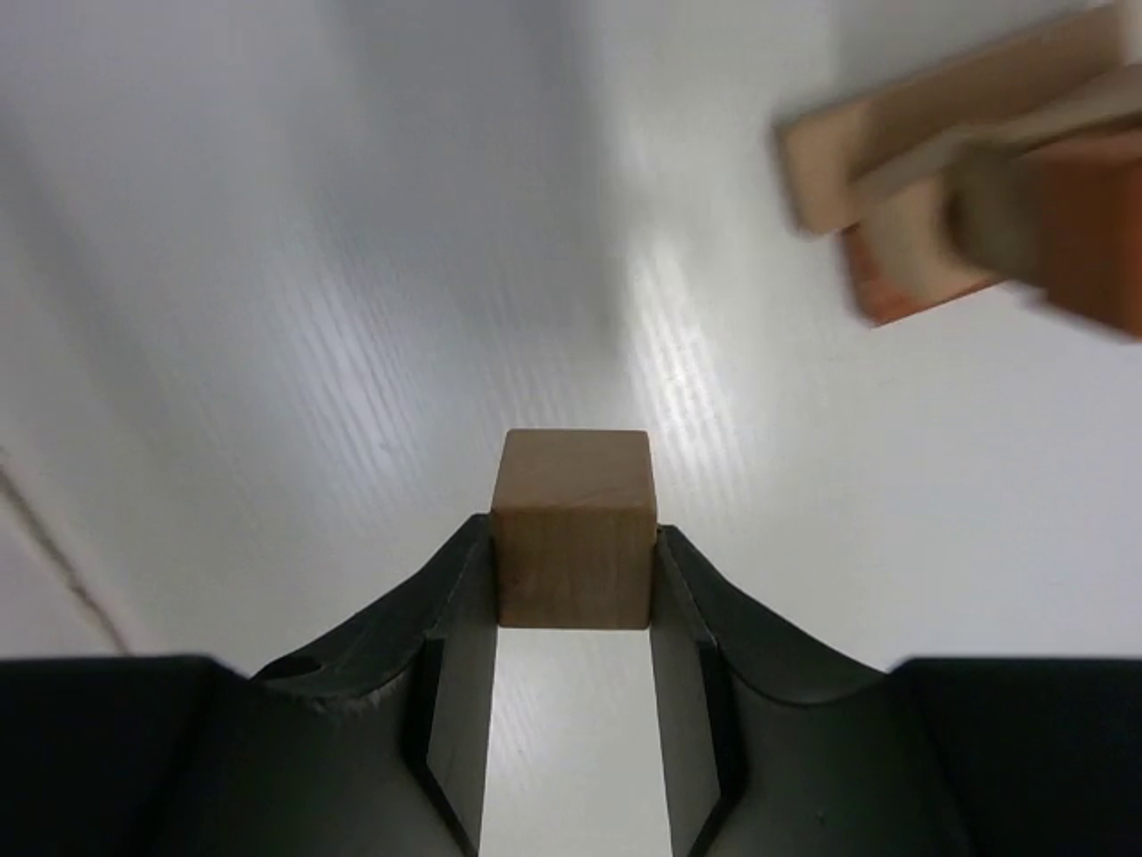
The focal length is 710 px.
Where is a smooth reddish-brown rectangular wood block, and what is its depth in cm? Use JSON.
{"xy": [1084, 177], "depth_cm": 11.3}
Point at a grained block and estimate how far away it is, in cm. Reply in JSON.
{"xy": [573, 504], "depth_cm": 12.6}
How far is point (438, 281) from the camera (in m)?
0.20
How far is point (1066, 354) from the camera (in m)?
0.21
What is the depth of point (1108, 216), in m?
0.11
